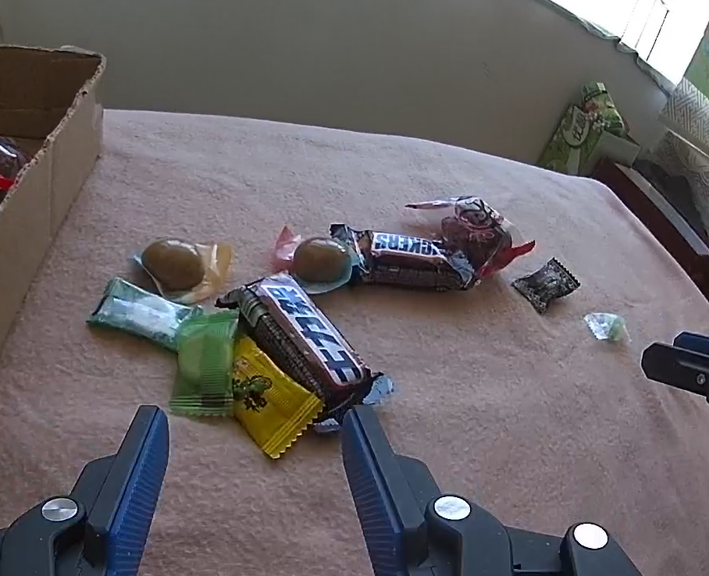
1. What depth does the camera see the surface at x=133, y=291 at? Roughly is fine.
19 centimetres
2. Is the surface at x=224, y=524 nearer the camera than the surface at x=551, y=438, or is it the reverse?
the surface at x=224, y=524
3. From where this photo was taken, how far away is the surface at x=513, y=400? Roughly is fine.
23 centimetres
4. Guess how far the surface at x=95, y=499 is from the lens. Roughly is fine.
7 centimetres
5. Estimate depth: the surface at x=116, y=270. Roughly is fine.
20 centimetres
